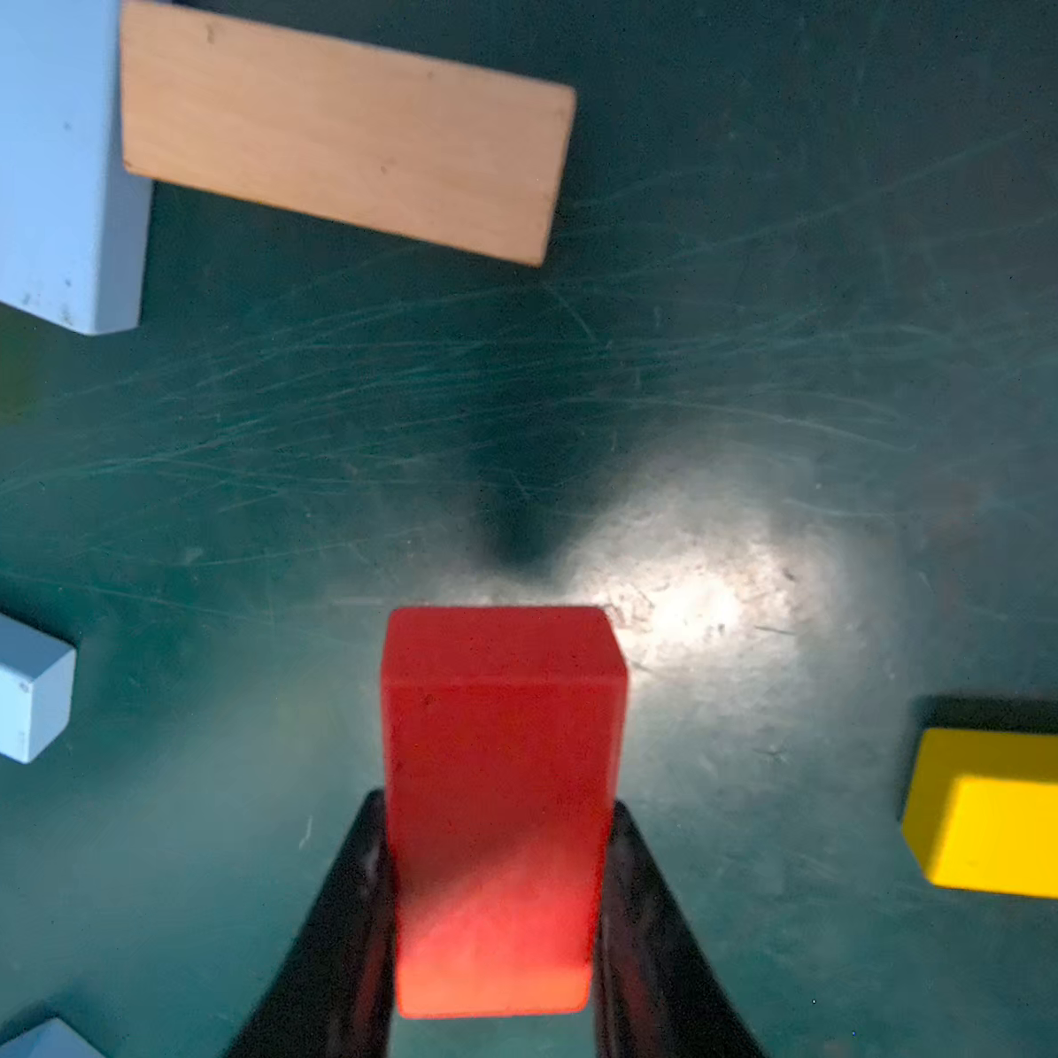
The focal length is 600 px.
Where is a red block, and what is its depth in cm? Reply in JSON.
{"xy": [501, 683], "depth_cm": 7.2}
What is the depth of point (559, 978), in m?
0.088
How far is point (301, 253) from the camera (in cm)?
12.0
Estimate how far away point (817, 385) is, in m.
0.113
